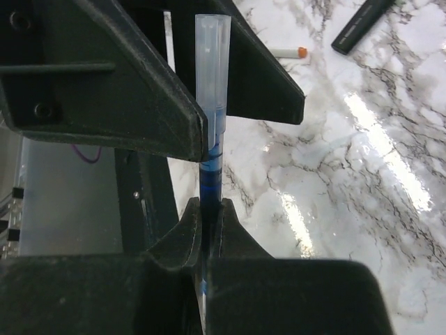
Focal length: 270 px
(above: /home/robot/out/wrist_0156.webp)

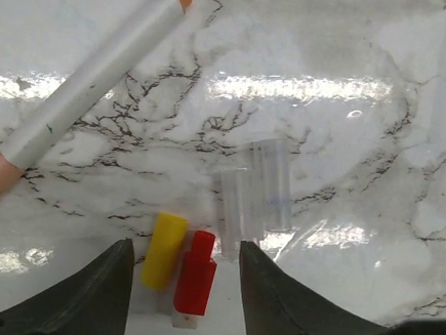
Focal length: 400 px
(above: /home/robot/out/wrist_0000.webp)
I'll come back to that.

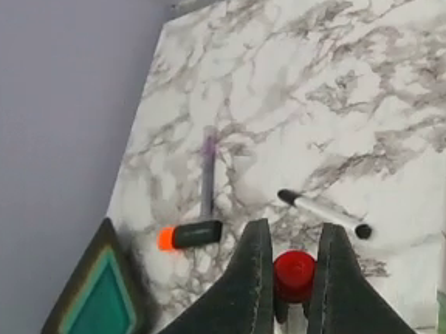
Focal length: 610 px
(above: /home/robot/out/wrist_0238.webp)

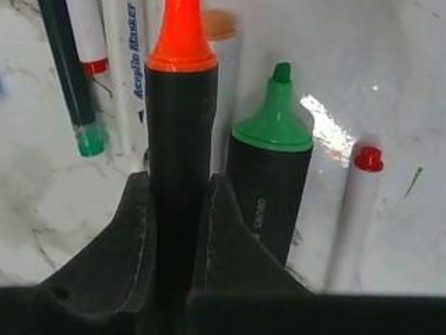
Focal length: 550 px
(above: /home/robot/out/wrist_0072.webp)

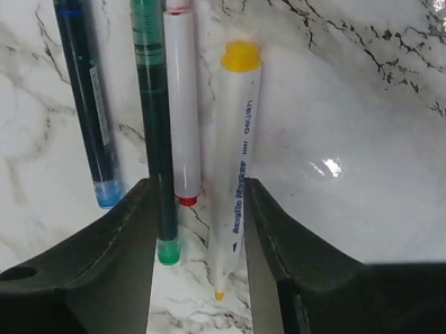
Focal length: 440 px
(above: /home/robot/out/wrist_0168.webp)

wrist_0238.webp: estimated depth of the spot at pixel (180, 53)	0.878m.
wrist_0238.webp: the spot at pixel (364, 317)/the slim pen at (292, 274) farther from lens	The slim pen at (292, 274).
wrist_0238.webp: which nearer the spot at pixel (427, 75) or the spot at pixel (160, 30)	The spot at pixel (427, 75).
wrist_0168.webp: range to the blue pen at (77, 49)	0.142m.
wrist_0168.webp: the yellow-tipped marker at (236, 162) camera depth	0.151m.
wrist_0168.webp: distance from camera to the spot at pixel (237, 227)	0.167m.
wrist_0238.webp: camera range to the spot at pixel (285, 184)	0.581m.
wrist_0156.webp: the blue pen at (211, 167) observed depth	0.112m.
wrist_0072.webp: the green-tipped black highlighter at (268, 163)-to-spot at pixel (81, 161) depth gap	0.032m.
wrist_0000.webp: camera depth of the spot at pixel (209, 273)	0.163m.
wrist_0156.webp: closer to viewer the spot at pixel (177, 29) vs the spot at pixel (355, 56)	The spot at pixel (177, 29).
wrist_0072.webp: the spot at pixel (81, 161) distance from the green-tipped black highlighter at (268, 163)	0.077m.
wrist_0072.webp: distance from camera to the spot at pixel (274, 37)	0.174m.
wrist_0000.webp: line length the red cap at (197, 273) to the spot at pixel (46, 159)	0.075m.
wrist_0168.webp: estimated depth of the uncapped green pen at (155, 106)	0.147m.
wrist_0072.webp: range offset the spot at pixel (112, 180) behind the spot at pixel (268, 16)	0.043m.
